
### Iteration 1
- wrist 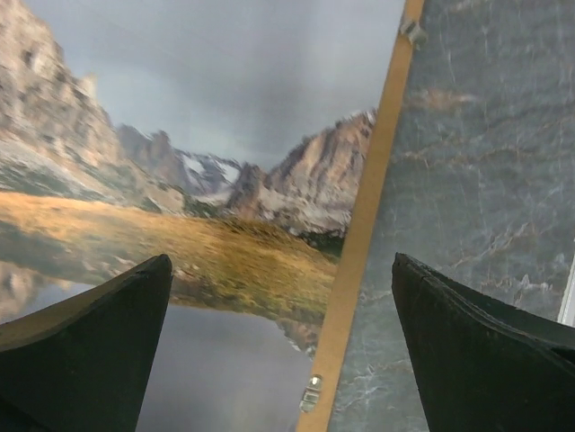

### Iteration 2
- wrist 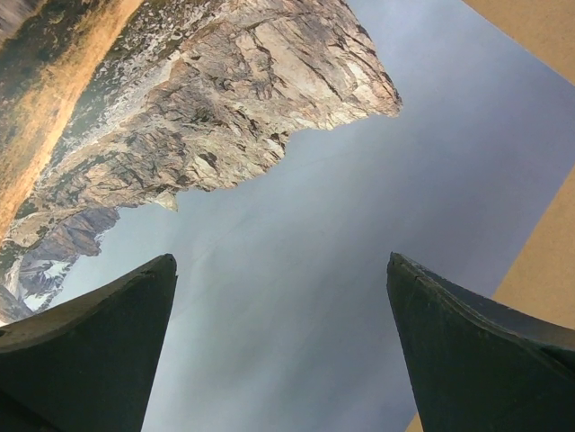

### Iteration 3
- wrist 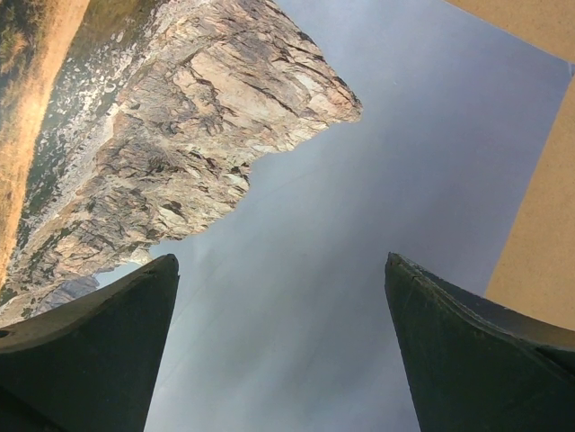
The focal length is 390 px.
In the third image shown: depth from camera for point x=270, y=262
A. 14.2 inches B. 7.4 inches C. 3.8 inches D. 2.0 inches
B
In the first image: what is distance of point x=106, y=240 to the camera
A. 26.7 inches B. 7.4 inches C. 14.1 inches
B
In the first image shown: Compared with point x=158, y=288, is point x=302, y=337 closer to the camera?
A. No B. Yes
A
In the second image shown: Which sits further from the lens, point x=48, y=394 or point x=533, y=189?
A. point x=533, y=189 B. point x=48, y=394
A
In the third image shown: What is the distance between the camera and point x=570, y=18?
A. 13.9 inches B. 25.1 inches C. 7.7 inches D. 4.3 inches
C
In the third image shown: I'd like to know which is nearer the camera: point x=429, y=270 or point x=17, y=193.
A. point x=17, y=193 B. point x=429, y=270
A
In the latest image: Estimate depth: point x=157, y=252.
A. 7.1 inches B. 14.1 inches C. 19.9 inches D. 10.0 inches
A
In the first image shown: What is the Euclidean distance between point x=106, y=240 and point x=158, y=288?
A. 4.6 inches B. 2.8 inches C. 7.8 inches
B
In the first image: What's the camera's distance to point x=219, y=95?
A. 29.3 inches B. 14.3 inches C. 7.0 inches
C
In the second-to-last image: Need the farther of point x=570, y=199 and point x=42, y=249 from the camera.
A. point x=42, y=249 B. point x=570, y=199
B
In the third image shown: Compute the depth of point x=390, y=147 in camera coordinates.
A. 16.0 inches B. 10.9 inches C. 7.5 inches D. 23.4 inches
C
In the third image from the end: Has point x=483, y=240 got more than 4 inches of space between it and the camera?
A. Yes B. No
A
